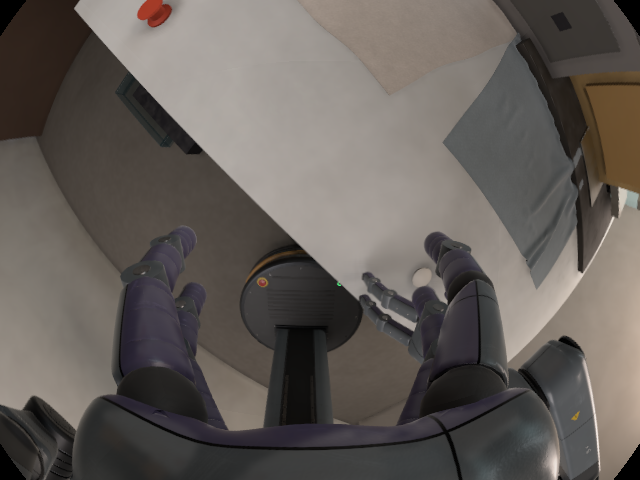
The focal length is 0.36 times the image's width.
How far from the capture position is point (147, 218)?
108.1cm

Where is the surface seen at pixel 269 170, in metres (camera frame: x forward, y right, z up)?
(0.330, -0.077, 0.106)

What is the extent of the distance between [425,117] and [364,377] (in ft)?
6.04

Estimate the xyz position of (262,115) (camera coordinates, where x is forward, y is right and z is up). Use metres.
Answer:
(0.301, -0.086, 0.187)

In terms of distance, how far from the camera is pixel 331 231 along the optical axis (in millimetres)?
368

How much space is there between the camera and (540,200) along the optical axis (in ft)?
1.16

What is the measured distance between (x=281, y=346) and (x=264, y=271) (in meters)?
0.34

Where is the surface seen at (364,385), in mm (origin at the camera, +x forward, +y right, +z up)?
(1633, 375, -1227)

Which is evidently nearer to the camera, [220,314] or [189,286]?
[189,286]

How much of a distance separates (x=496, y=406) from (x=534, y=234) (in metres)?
0.62

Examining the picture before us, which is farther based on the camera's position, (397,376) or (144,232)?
(397,376)

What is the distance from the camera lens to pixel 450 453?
0.02 metres

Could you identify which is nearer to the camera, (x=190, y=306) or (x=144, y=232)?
(x=190, y=306)

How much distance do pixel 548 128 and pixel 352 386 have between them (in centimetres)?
201.6

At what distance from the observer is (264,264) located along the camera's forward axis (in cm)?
101.4

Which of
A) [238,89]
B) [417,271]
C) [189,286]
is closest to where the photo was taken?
[189,286]

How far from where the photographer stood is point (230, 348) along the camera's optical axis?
4.679 feet

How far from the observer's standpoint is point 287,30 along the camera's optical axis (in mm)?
250

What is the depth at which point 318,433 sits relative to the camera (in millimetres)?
27

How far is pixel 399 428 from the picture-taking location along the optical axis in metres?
0.03

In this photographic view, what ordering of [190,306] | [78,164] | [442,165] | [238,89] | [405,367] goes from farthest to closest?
[405,367], [78,164], [442,165], [238,89], [190,306]

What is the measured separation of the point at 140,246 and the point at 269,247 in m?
0.88

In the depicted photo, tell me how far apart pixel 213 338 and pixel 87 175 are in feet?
4.89
